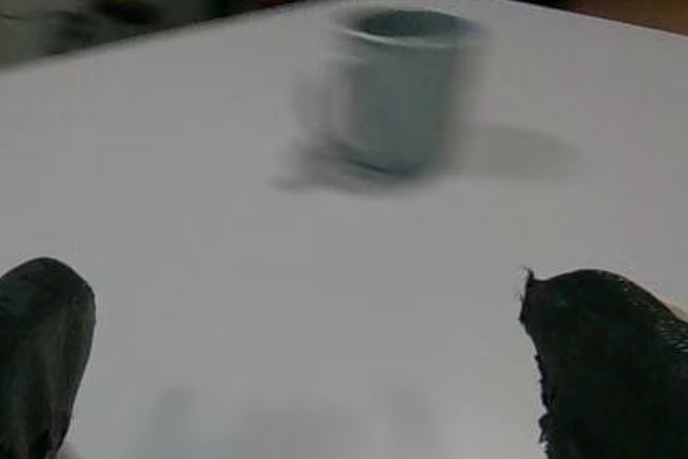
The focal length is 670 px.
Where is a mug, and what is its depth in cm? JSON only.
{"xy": [406, 56], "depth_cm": 36.6}
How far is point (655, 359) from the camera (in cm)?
7.3
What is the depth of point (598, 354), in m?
0.082
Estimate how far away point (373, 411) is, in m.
0.249
